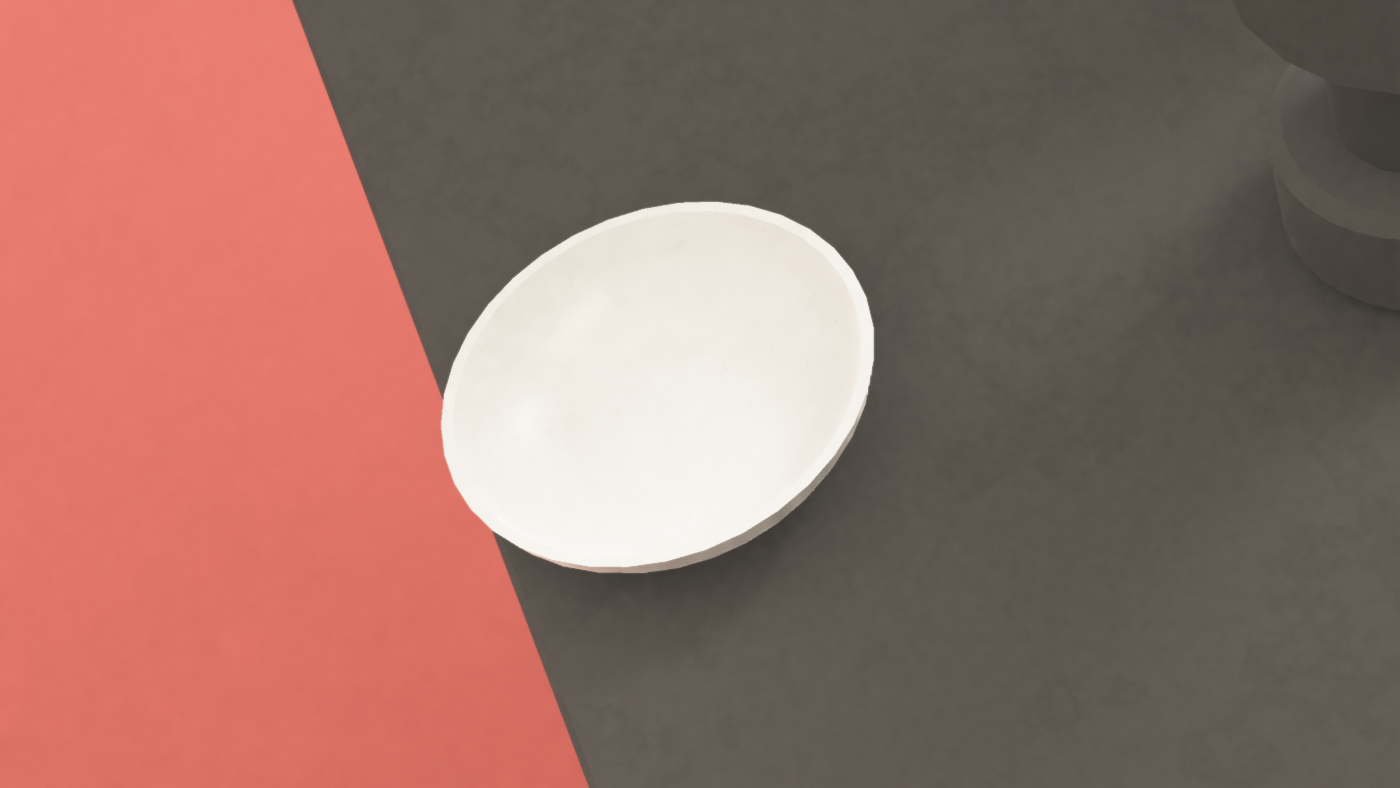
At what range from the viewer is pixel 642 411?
75.4cm

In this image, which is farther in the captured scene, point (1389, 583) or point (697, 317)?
point (697, 317)

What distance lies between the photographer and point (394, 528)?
69.06 inches

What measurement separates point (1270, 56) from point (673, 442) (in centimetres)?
18.3

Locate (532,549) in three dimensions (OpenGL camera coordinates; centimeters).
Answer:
(-3.9, -3.7, -70.9)

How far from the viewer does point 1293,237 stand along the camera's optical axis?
0.72m

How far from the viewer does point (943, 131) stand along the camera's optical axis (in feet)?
2.58

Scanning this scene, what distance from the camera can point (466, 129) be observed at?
32.96 inches

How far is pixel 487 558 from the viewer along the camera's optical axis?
1.72m

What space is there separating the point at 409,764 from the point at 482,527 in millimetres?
156

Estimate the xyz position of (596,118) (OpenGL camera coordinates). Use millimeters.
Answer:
(-28, 76, -825)

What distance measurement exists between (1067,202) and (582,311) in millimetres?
126

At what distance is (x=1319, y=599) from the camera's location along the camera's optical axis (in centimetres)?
67.2

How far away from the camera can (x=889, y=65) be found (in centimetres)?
80.6

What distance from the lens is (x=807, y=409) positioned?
73.8 cm

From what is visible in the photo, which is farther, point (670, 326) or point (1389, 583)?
point (670, 326)

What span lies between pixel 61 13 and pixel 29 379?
332 mm

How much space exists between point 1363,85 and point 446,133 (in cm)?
28.2

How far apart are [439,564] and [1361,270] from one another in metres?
1.08

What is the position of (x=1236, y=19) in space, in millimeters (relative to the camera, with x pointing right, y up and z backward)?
(139, 97, -781)
